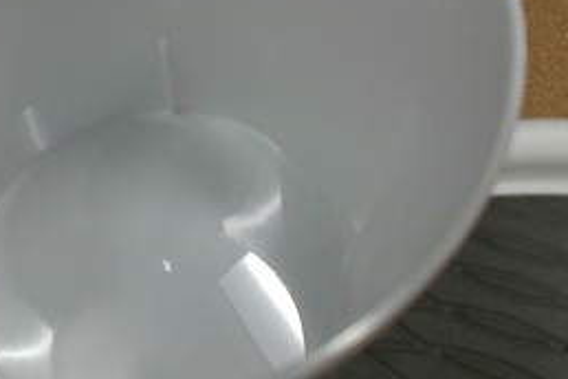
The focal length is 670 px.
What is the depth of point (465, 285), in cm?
15.9
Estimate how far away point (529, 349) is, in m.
0.149
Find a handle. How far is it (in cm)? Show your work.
Position in the image: (536, 150)
Opposite edges: (529, 120), (529, 195)
Span in the image = 195 - 120 = 75 px
Actual span: about 1.8 cm
Distance from the camera = focal length * actual span / span in the image = 670 * 1.8 / 75 = 16.1 cm
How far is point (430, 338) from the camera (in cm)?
15.4
